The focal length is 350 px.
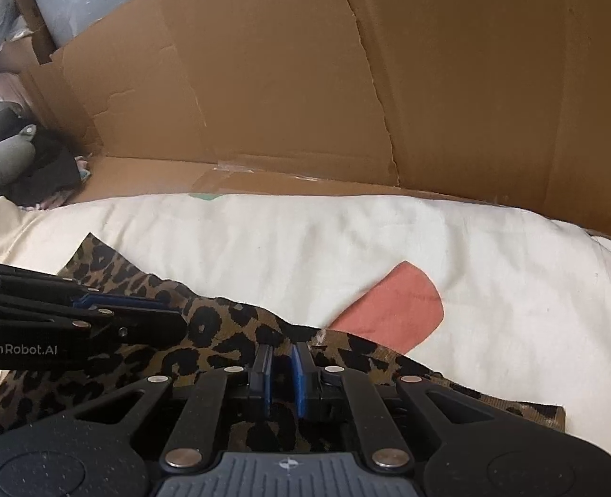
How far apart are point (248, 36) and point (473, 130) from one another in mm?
183

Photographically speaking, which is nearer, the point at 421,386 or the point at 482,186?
the point at 421,386

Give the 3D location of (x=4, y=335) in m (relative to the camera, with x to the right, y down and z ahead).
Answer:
(-0.110, 0.029, 0.091)

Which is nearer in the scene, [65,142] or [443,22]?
[443,22]

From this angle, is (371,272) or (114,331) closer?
(114,331)

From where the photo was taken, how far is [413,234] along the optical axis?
0.22m

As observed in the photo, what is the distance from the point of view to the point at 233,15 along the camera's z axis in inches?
9.24

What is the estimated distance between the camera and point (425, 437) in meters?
0.07

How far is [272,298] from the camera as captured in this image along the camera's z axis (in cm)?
21.3

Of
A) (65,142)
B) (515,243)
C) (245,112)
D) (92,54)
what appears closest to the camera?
(515,243)

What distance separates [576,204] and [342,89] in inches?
7.38

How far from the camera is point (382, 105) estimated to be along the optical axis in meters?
0.23

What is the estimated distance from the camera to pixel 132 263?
0.878 ft

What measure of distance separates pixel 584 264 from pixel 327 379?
167mm

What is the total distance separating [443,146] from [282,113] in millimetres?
136

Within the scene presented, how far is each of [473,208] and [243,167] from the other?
23.3 cm

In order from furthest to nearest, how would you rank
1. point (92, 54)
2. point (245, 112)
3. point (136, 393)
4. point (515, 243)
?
point (92, 54)
point (245, 112)
point (515, 243)
point (136, 393)

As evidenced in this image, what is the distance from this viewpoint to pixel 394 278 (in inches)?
7.91

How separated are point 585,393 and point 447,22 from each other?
204 millimetres

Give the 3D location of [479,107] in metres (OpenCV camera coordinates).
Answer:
(0.108, -0.089, 0.188)

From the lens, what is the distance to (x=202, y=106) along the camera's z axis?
33.1 centimetres

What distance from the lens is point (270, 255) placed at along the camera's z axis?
9.47 inches

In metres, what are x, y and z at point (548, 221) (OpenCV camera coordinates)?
(0.154, -0.020, 0.185)
